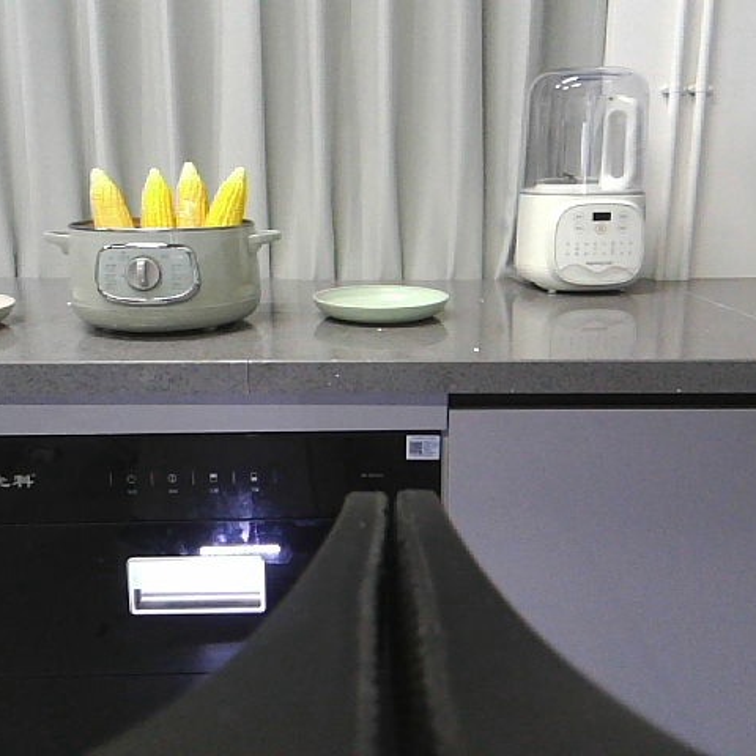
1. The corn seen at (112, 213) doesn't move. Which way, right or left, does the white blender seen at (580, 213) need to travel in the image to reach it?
Left
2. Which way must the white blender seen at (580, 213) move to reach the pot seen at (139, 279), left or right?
Left
